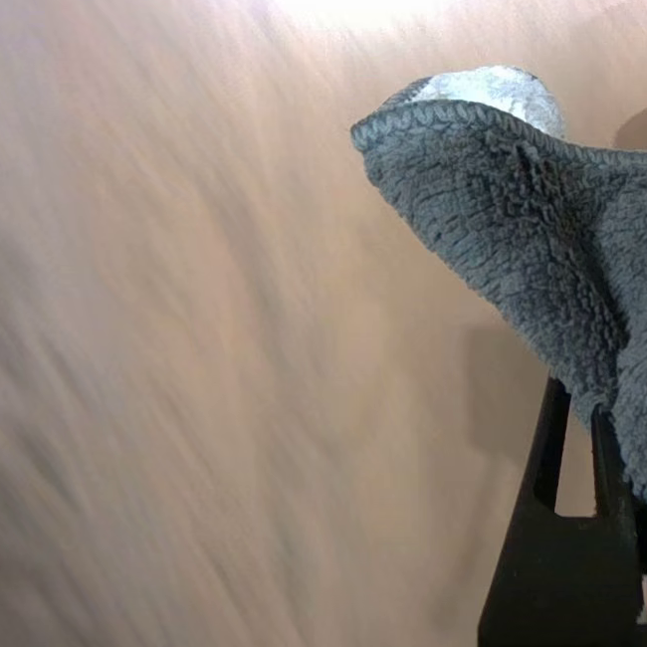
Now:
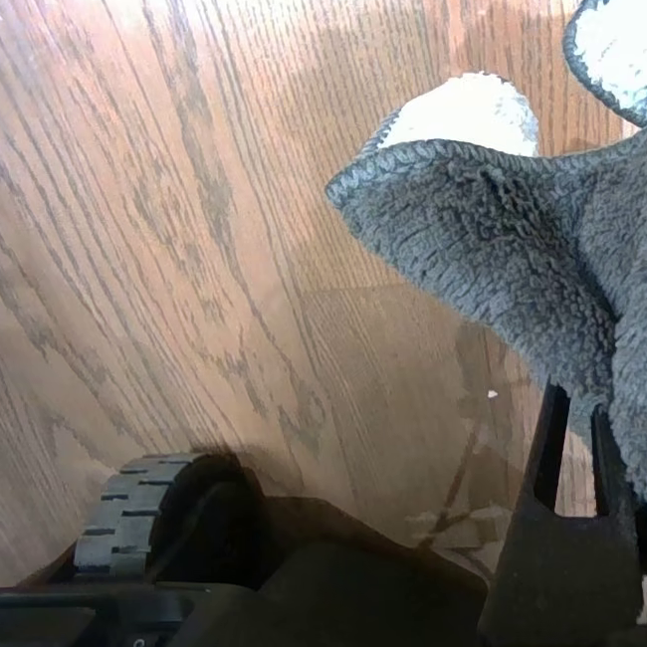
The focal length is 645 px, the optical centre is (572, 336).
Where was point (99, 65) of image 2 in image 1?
[196, 410]
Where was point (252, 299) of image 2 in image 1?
[320, 644]
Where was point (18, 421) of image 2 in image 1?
out of view
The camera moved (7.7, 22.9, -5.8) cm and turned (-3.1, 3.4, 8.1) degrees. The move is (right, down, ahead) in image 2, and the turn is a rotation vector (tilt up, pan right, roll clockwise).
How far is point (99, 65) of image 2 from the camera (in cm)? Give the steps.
Same point in image 1: (196, 410)
Lens distortion: small
With the camera's turn undone = (196, 410) rotated by (3.1, -3.4, -8.1) degrees = (158, 433)
Parallax in y = 433 - 65 = 368 px
Pixels from centre = 433 - 336 = 97 px
Depth = (focal length * move down - pixels from centre * move ahead) / parallax = (645 * 22.9 - 97 * (-5.8)) / 368 = (14770.5 - (-562.6)) / 368 = 15333.1 / 368 = 41.7 cm
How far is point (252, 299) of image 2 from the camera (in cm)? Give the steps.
Same point in image 1: (320, 644)
Lens distortion: small
With the camera's turn undone = (320, 644) rotated by (3.1, -3.4, -8.1) degrees = (326, 643)
Parallax in y = 643 - 299 = 344 px
Pixels from centre = 643 - 336 = 307 px
Depth = (focal length * move down - pixels from centre * move ahead) / parallax = (645 * 22.9 - 307 * (-5.8)) / 344 = (14770.5 - (-1780.6)) / 344 = 16551.1 / 344 = 48.1 cm
